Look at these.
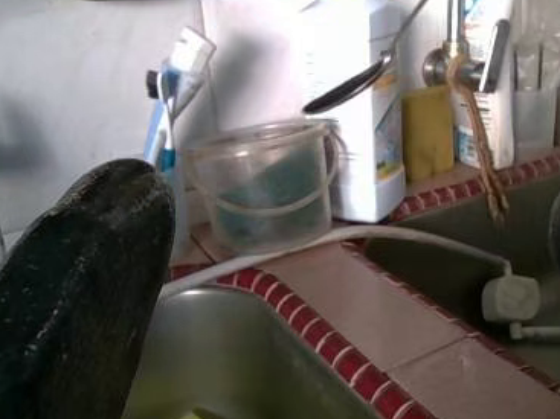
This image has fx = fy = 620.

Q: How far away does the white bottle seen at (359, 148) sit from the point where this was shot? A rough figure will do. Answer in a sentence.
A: The white bottle seen at (359, 148) has a depth from the camera of 52 centimeters.
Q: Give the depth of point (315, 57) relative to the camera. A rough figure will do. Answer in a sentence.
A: Point (315, 57) appears at a camera distance of 51 centimeters.
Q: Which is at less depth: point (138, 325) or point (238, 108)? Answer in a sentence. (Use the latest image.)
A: Between point (138, 325) and point (238, 108), the lens is nearest to point (138, 325).
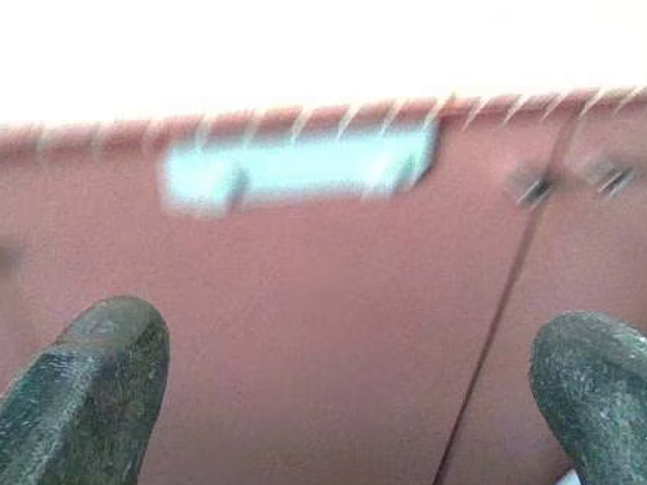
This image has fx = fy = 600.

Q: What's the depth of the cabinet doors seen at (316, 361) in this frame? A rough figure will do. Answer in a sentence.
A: Looking through the camera, the cabinet doors seen at (316, 361) are about 44 centimeters away.
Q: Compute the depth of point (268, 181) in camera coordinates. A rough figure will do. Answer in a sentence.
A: Point (268, 181) is at a depth of 31 centimeters.
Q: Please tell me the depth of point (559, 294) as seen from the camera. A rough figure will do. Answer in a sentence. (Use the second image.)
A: The camera's distance to point (559, 294) comes out to 46 centimeters.
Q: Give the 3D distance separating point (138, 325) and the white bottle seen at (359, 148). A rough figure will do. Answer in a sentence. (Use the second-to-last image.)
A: The estimated distance from the white bottle seen at (359, 148) to point (138, 325) is 44 centimeters.
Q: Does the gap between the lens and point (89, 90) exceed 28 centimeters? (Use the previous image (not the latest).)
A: Yes
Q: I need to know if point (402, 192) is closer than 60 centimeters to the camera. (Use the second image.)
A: Yes
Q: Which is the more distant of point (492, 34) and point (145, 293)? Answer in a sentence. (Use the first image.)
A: For point (492, 34) versus point (145, 293), the deeper object is point (492, 34).
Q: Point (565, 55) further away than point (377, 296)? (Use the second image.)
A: No
